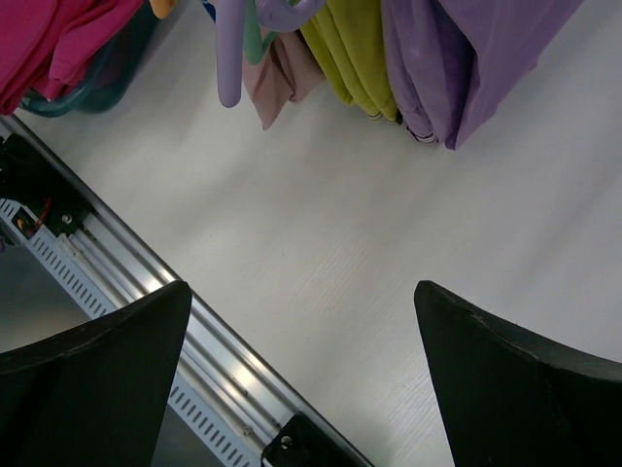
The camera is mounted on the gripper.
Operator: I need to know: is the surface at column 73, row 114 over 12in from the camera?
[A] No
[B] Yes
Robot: [B]
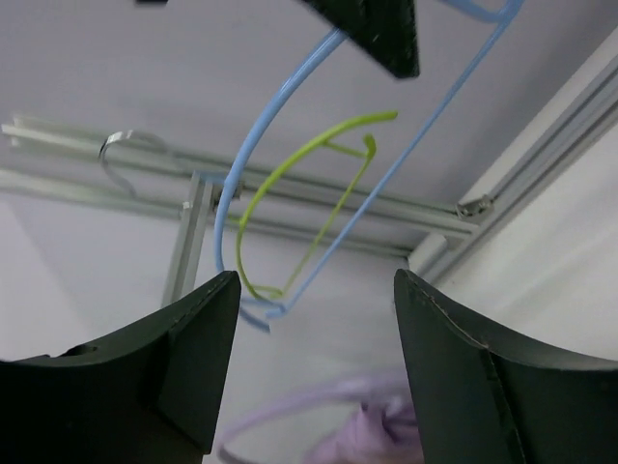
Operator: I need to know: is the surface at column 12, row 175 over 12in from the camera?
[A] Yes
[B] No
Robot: [A]
